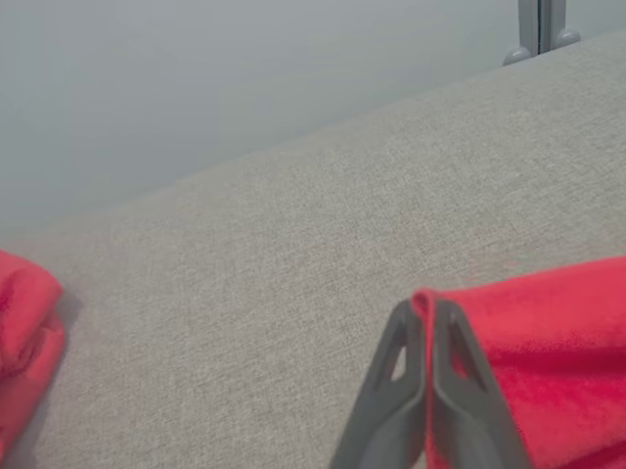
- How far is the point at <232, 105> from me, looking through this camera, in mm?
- About 617 mm.
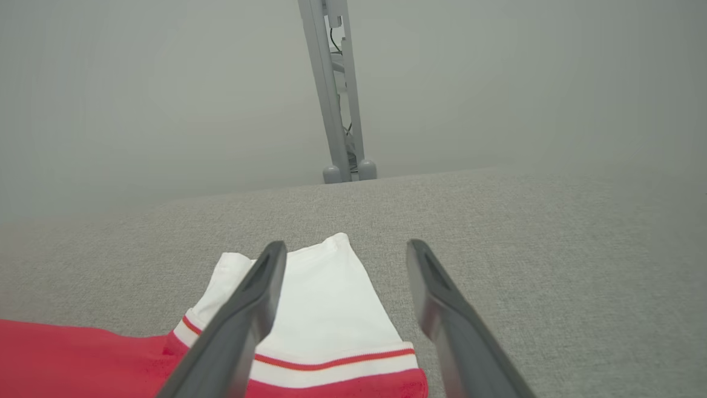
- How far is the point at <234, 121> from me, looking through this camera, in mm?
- About 587 mm.
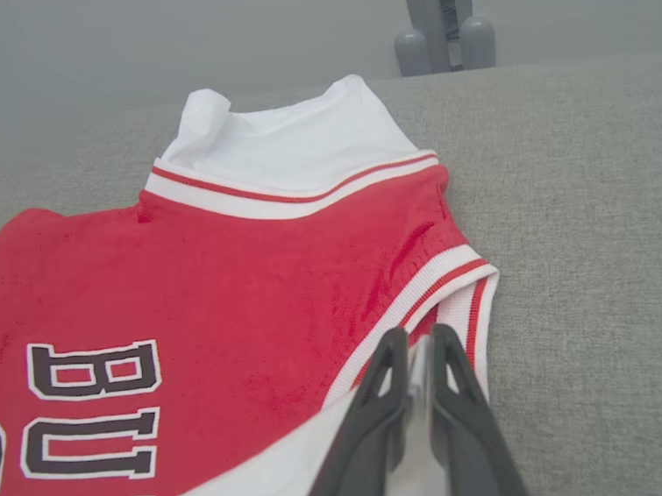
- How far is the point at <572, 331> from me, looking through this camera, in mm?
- About 142 mm.
